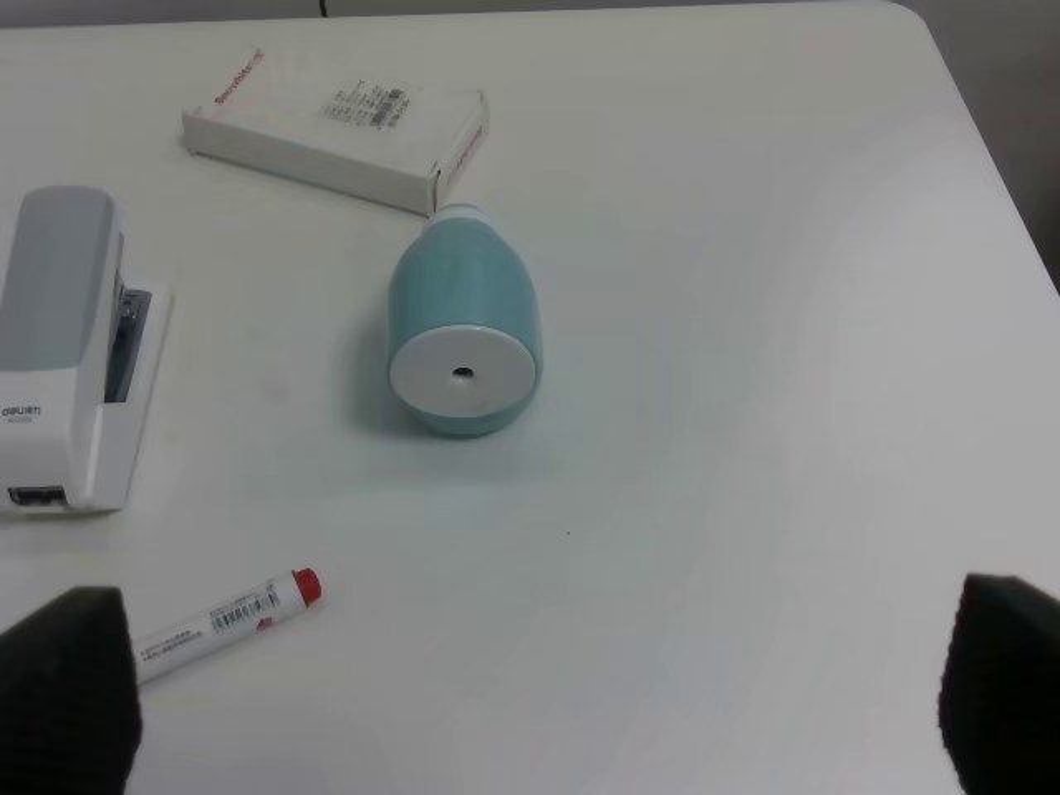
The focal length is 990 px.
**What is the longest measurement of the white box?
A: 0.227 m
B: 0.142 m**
B: 0.142 m

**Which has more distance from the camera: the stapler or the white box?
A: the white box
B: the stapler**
A: the white box

